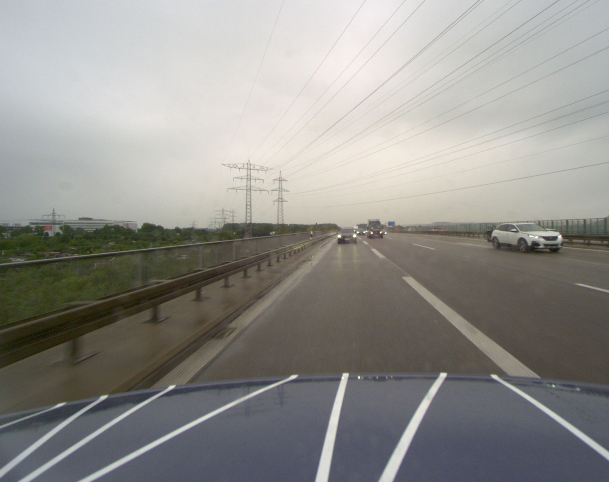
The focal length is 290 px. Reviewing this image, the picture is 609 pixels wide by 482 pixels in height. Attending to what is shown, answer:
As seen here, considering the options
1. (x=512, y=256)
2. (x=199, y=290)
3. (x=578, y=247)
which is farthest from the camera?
(x=578, y=247)

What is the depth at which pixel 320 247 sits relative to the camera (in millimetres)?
22887

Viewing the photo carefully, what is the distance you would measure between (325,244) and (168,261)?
801 inches

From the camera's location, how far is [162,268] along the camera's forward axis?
6650 millimetres

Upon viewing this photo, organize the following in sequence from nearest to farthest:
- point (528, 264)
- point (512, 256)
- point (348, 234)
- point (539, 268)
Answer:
point (539, 268), point (528, 264), point (512, 256), point (348, 234)

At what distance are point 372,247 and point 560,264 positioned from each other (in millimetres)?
12986

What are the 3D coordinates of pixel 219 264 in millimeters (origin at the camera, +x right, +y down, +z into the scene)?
(-2513, 705, 9386)

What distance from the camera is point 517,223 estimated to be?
53.2m

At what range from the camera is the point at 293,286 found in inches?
337

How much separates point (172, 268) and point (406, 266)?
7957mm

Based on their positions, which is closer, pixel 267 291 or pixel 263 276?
pixel 267 291

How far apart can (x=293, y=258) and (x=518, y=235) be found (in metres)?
12.9

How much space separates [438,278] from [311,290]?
3.80 metres

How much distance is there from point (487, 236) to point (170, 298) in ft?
61.1

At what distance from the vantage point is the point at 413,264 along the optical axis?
37.7 feet

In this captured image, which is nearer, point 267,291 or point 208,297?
point 208,297

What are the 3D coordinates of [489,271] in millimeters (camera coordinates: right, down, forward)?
(6040, 1025, 8734)

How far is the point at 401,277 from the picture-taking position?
877 cm

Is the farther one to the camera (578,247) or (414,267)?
(578,247)

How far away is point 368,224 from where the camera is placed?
1706 inches

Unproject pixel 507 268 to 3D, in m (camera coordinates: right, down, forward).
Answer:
(7.09, 0.96, 9.22)

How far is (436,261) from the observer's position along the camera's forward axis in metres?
11.7

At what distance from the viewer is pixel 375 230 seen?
136ft
